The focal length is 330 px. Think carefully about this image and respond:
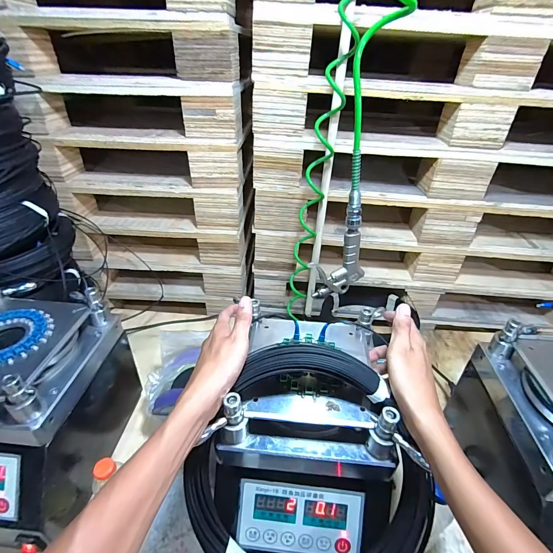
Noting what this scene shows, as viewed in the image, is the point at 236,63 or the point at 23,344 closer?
the point at 23,344

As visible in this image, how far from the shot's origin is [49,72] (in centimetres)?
78.0

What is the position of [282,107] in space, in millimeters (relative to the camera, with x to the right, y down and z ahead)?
(14, -378, 729)

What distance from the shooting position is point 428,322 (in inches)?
40.23

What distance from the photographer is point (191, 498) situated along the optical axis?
1.255 feet

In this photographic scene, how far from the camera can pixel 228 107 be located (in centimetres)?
74.5

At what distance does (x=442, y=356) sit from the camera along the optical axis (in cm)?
83.0

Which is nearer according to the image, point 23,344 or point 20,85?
point 23,344

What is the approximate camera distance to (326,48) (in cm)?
74.1

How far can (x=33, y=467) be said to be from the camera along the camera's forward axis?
41.8 cm

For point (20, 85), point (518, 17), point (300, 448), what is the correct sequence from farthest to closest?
point (20, 85) → point (518, 17) → point (300, 448)

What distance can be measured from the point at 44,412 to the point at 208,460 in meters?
0.219

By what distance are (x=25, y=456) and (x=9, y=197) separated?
0.518 meters

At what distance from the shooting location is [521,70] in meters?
0.650

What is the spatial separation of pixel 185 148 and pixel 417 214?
0.634 m

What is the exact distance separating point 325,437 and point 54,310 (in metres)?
0.463

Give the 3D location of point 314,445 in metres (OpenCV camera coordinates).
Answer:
(0.045, 0.203, 0.390)

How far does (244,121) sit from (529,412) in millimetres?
848

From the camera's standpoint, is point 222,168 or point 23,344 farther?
point 222,168

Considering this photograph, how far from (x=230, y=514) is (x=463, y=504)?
0.897 ft

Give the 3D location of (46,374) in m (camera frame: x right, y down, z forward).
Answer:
(-0.320, 0.137, 0.454)

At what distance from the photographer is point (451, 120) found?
734 mm

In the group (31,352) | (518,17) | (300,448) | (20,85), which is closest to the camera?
(300,448)
